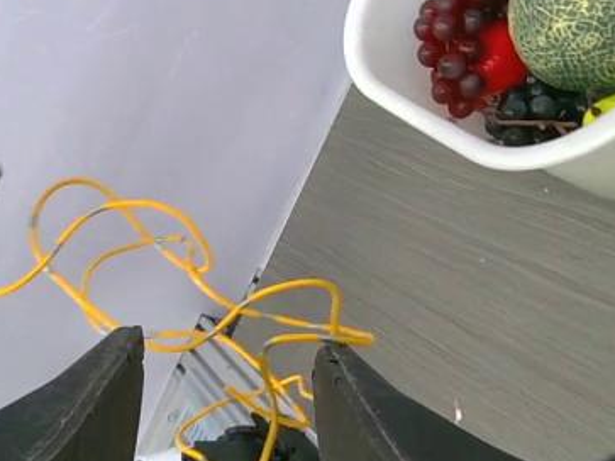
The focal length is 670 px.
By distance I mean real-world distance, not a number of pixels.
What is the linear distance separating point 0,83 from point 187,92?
0.20 m

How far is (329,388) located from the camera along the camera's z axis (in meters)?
0.13

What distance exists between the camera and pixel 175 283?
0.81 metres

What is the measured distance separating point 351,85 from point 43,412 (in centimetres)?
70.2

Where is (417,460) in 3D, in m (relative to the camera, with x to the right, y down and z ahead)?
(0.013, 0.028, 0.080)

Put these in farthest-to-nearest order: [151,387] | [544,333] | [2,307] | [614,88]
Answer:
[151,387] → [2,307] → [544,333] → [614,88]

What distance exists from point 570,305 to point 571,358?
38 mm

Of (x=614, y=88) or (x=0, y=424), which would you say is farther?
(x=614, y=88)

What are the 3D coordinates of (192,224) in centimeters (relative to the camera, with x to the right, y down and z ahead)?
(-13.5, -0.7, 76.7)

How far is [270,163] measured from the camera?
2.696ft

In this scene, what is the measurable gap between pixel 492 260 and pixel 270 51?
1.216 ft

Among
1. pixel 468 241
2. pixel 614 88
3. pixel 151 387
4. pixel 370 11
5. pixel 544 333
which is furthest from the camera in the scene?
pixel 151 387

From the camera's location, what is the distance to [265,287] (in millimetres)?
768

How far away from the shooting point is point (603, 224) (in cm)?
49.4

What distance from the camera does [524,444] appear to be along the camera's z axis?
1.586ft

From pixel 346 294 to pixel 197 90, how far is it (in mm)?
281

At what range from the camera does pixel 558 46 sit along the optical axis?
0.45 metres

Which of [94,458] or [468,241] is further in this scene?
[468,241]

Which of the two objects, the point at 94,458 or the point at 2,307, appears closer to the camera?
the point at 94,458

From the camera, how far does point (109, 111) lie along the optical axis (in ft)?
2.27

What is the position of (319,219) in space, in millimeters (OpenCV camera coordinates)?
(11, -11, 730)

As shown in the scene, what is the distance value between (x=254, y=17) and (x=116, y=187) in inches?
9.58

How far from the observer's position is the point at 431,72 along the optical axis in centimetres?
54.9
